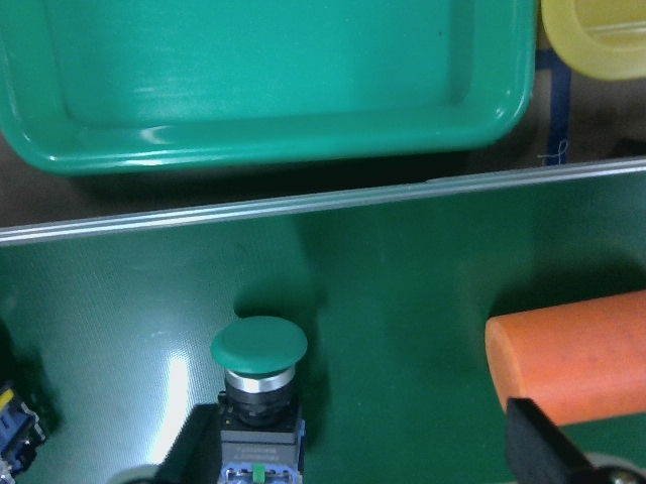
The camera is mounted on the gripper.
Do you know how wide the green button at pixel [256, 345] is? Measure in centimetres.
3.7
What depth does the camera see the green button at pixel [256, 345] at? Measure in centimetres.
18.4
